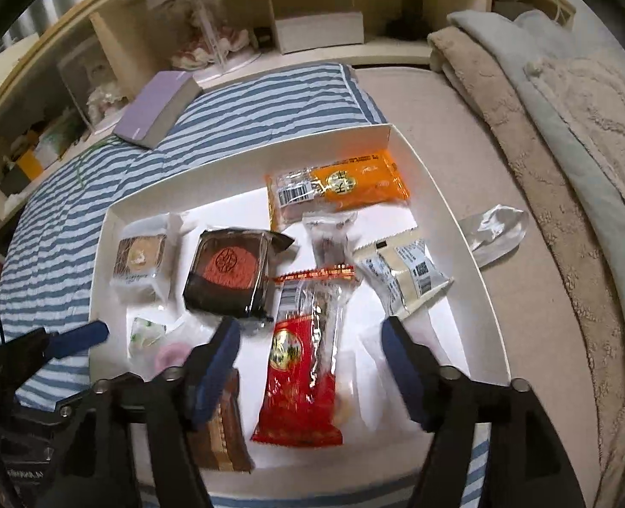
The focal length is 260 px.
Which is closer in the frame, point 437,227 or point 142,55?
point 437,227

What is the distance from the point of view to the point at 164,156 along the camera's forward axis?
29.6 centimetres

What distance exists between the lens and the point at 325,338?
16.7 cm

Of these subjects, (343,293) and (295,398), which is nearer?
(295,398)

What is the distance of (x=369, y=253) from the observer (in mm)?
204

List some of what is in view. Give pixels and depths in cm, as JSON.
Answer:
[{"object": "tray", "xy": [101, 246], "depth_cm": 20.2}, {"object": "red snack packet", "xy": [304, 369], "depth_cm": 15.5}, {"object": "crumpled silver wrapper", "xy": [494, 229], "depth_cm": 21.6}, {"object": "orange packet", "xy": [340, 186], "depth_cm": 22.1}, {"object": "dark mooncake pack", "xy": [229, 275], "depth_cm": 18.8}]

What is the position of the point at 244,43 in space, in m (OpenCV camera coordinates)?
(-0.128, -0.401, 0.369)

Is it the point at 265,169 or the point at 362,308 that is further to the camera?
the point at 265,169

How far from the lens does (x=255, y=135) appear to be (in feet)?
0.949

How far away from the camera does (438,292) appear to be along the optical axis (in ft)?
0.641

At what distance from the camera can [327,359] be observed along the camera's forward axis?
16.4 centimetres

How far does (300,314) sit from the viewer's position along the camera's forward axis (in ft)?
0.561

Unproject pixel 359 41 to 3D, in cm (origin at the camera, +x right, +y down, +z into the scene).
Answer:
(9.3, -41.7, 38.6)

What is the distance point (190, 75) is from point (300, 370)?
42.2cm

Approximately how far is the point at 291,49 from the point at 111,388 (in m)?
0.539

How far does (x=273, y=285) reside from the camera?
190 millimetres

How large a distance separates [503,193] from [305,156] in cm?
23.5

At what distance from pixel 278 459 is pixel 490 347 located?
0.173 metres
